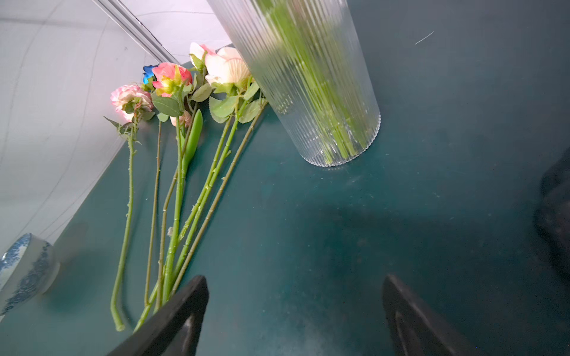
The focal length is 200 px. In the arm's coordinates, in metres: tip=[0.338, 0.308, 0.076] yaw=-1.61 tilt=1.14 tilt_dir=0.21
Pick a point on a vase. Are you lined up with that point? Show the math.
Vase: pixel (294, 39)
Going straight down, the gripper lands at: (333, 300)
Gap right in the image: about 0.023 m, after correcting for the viewing angle (in raw pixels, the point is left of the landing spot)
Gap up in the image: about 0.123 m
Image right, in the arm's axes = (cos(yaw), sin(yaw)) = (cos(-1.61), sin(-1.61)) = (-0.039, -0.999)
Image up, in the arm's axes = (-sin(yaw), cos(yaw)) = (0.999, -0.039)
Move = gap right * image right + gap up * image up = 0.023 * (-0.039, -0.999) + 0.123 * (0.999, -0.039) = (0.122, -0.028) m
Target = tip + move = (0.338, 0.308) + (0.122, -0.028) = (0.460, 0.280) m
Distance to move = sqrt(0.122^2 + (-0.028)^2) = 0.125 m
Lined up (within 0.02 m)? 0.125 >= 0.02, so no
